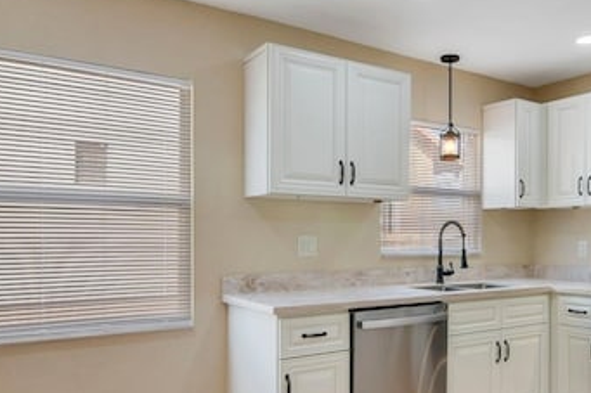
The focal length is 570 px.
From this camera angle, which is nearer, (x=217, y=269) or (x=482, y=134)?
(x=217, y=269)

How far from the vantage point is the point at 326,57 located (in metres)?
3.23

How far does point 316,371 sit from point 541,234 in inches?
105

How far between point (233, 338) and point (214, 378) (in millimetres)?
256

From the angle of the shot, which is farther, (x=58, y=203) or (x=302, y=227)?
(x=302, y=227)

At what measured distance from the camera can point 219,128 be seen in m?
3.31

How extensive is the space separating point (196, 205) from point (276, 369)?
1.03 metres

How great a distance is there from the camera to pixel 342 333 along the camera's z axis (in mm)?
2847

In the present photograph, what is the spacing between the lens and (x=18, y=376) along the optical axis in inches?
108

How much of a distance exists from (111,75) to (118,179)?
0.52m

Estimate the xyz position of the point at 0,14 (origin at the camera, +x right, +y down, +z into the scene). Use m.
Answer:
(-1.31, -0.82, 2.85)

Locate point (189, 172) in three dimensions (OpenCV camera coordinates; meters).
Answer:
(-0.56, -0.13, 3.22)

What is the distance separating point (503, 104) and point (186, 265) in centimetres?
260

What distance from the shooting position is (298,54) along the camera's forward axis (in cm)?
318

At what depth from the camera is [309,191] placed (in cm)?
315

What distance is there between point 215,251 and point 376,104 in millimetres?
1269

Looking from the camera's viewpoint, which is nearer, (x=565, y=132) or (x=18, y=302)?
(x=18, y=302)

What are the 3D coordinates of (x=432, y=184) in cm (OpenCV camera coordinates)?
(102, -9, 409)

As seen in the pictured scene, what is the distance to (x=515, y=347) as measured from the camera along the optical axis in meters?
3.45

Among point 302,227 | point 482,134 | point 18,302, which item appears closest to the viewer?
point 18,302

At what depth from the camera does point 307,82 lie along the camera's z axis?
3.18 meters

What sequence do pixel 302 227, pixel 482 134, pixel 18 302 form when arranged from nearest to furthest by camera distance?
pixel 18 302
pixel 302 227
pixel 482 134

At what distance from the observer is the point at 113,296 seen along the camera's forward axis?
300 centimetres
